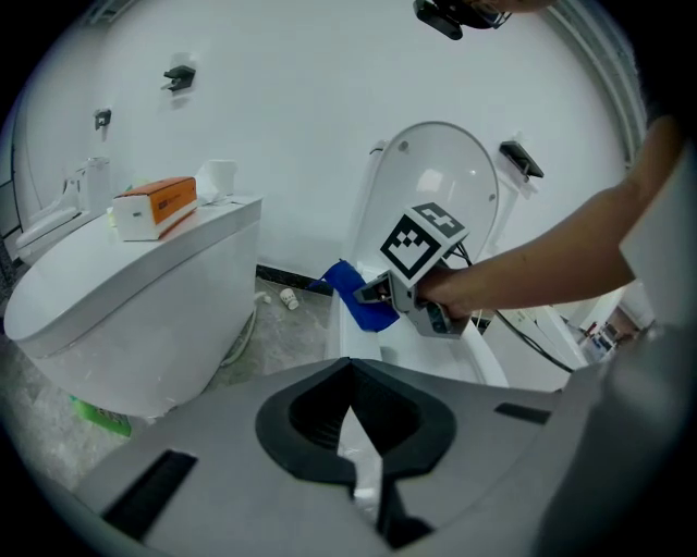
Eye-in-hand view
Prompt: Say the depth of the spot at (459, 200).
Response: ~0.331 m.

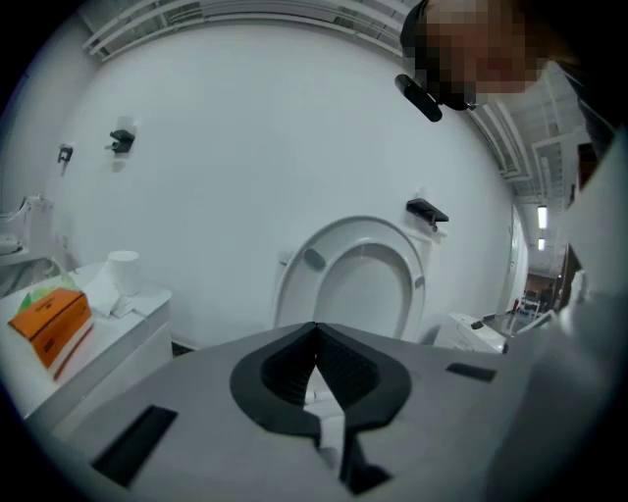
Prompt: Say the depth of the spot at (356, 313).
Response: ~0.269 m.

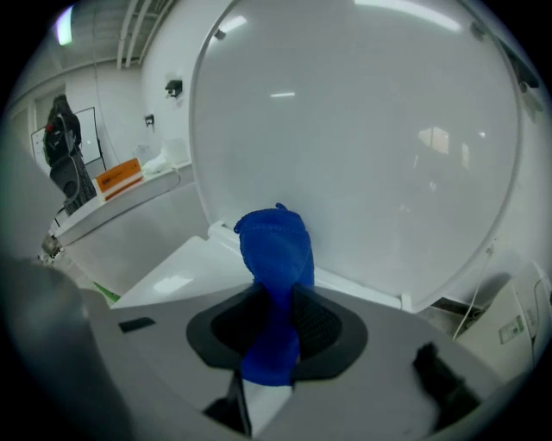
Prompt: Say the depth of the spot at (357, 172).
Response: ~0.085 m.

